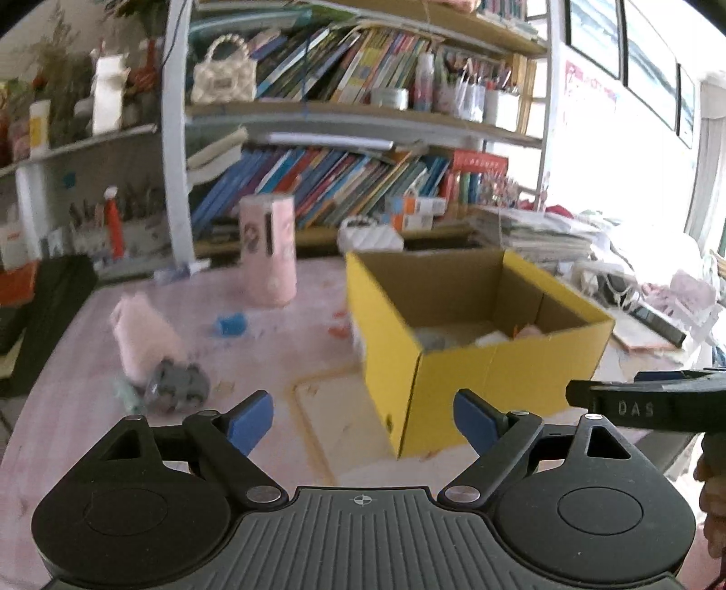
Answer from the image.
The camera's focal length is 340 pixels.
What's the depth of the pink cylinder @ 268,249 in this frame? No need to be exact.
0.46 meters
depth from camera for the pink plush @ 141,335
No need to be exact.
0.30 meters
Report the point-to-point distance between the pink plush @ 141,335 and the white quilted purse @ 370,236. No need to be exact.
0.48 meters
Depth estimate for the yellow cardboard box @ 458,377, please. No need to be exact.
0.24 meters
